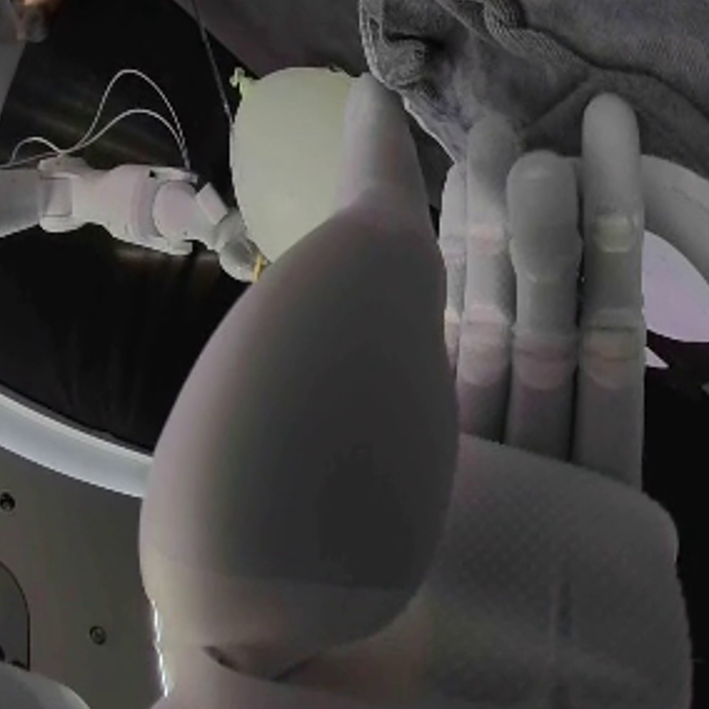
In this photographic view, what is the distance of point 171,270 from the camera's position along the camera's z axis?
1182mm

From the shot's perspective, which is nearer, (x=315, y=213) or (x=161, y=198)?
(x=315, y=213)

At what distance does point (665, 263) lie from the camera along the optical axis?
116mm

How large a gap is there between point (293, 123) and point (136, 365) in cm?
134.4

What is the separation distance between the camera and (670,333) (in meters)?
0.155

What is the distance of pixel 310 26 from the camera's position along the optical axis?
0.735 ft

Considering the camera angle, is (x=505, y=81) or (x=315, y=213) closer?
(x=505, y=81)

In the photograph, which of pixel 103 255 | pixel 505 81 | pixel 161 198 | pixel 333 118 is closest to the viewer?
pixel 505 81

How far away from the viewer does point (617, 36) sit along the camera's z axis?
5.5 centimetres

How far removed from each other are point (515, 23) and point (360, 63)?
0.190 metres

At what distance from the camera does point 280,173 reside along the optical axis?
9.54 inches

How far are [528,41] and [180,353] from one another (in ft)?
4.912

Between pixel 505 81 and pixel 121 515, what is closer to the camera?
pixel 505 81

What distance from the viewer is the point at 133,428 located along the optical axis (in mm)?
1352

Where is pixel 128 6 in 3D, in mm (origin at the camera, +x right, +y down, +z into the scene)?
(-801, -872, 734)

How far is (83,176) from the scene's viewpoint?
0.469 m

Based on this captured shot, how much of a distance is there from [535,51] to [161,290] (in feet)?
4.524

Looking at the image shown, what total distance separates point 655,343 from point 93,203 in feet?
2.480

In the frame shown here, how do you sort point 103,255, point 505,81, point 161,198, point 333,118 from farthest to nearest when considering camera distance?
point 103,255, point 161,198, point 333,118, point 505,81

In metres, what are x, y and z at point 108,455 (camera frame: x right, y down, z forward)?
(-1.054, 0.400, 1.266)

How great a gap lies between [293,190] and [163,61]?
1111 millimetres

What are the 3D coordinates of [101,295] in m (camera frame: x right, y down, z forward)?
(-0.948, -0.125, 1.069)

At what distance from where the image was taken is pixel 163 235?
47.6 cm
